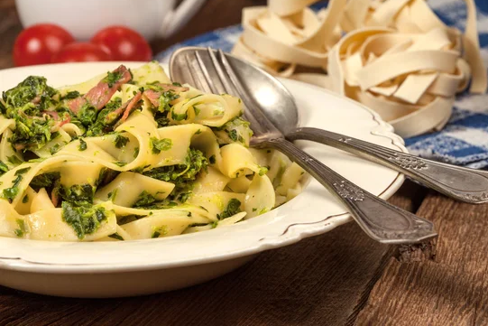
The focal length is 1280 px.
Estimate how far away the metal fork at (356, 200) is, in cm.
41.3
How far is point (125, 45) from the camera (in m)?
0.59
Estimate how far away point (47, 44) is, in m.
0.59
